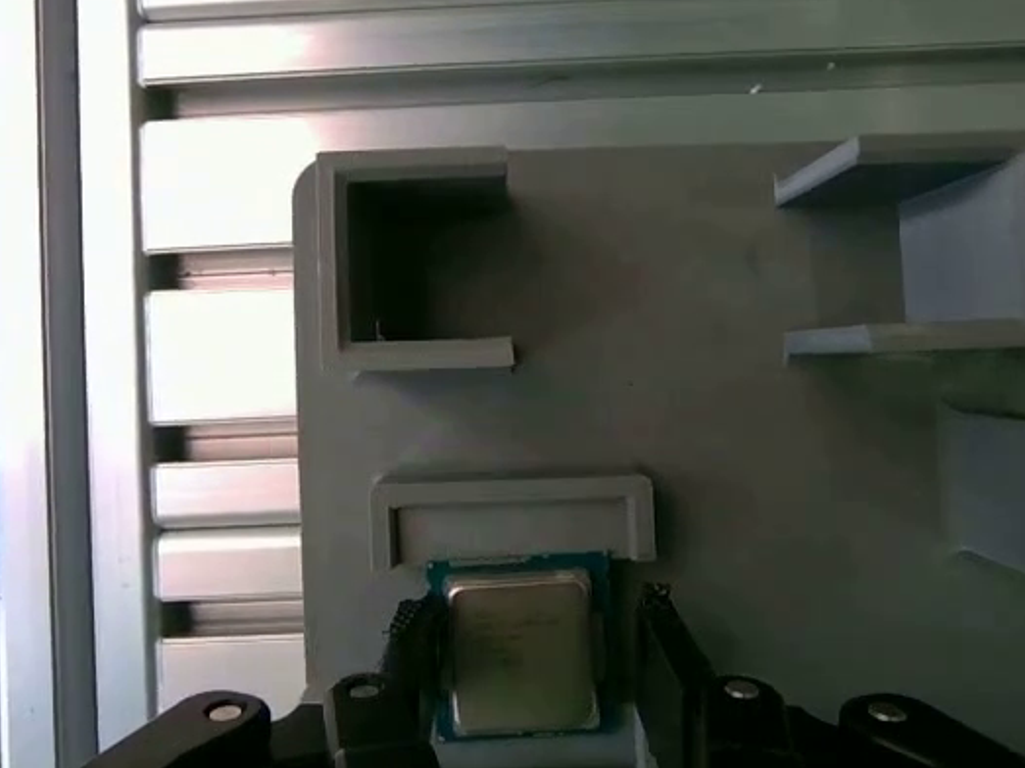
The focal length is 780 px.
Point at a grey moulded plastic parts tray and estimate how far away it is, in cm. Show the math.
Pixel: (959, 196)
Opposite edges: (909, 137), (920, 350)
Span in pixels = √((920 - 909)² + (350 - 137)²) = 213 px
True span ≈ 3.7 cm
Depth = focal length · true span / span in pixels = 780 · 3.7 / 213 = 13.5 cm
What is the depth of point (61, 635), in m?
0.177
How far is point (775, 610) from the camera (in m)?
0.169
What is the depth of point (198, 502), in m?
0.178
